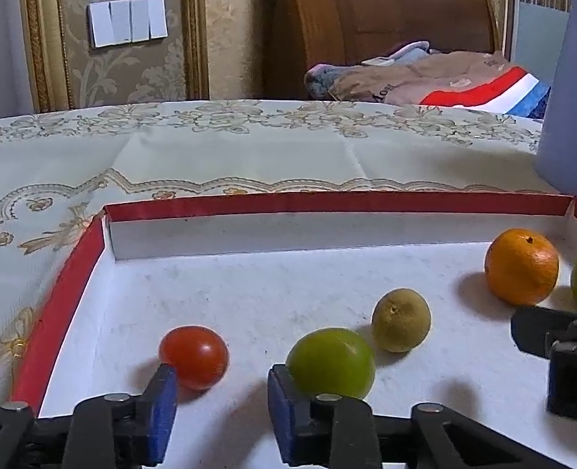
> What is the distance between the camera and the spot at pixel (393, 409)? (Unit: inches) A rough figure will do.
I'd estimate 7 inches.
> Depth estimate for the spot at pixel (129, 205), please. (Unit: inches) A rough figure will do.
Around 9 inches.
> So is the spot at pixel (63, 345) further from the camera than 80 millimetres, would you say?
Yes.
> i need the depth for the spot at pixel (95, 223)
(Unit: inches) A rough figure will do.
9 inches.
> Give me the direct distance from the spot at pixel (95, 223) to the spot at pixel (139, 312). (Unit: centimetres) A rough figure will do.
Estimated: 5 centimetres.
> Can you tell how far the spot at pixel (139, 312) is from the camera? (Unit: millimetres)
The depth is 214 millimetres.
